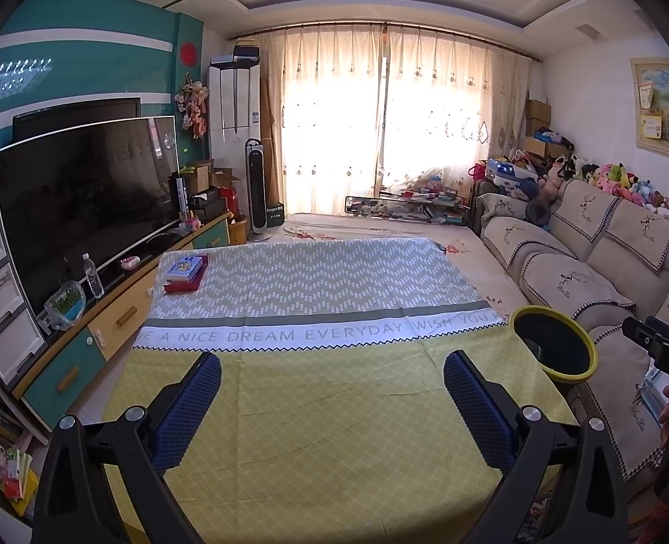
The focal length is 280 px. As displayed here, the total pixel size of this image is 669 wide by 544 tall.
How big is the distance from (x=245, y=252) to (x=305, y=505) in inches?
19.15

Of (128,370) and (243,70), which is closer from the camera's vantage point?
(128,370)

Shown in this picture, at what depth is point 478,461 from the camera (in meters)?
0.20

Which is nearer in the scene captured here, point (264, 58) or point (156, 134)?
point (156, 134)

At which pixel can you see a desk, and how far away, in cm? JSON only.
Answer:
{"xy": [331, 415], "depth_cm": 26.3}

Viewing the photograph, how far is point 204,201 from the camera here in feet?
6.44

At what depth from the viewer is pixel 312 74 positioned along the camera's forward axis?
7.732 feet

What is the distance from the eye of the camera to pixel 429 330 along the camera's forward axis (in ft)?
1.27

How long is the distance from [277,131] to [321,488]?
309.2 cm

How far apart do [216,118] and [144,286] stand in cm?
174.7

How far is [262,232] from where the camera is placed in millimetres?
2592

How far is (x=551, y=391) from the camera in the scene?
0.26 meters

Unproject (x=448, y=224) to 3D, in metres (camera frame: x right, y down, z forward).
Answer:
(1.128, -0.478, 2.539)

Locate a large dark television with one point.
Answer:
(85, 199)

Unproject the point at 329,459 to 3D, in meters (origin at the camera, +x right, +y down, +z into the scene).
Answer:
(-0.004, 0.176, 0.216)

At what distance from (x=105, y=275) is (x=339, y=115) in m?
2.54

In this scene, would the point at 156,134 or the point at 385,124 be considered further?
the point at 385,124

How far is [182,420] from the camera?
68mm

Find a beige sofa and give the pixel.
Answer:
(601, 262)

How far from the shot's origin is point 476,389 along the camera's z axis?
7.7 centimetres
